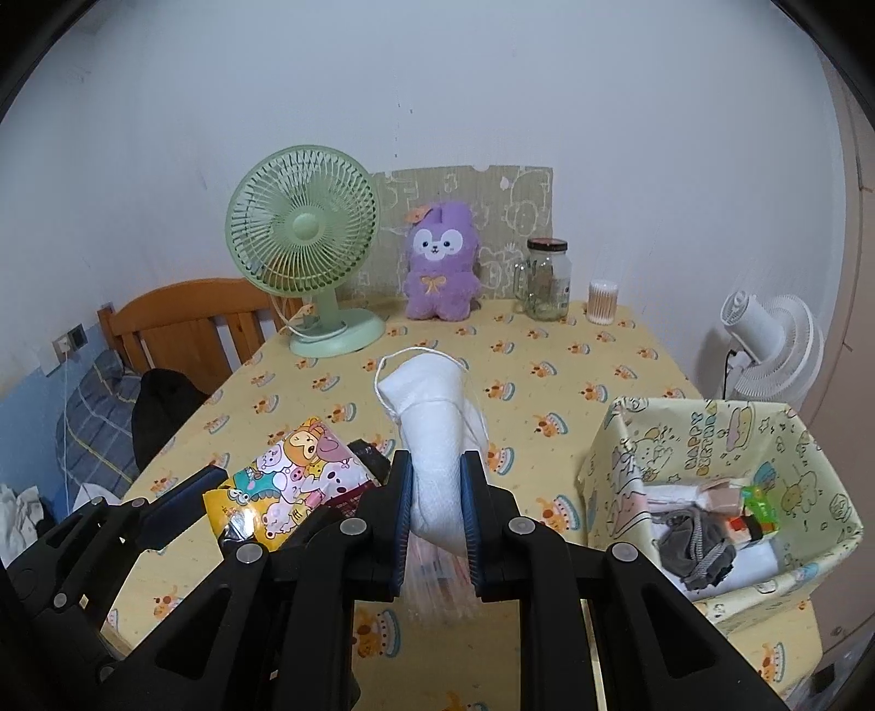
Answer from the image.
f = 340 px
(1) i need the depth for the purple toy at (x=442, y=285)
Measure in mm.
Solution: 564mm
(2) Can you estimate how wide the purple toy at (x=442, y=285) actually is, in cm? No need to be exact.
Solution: 12cm
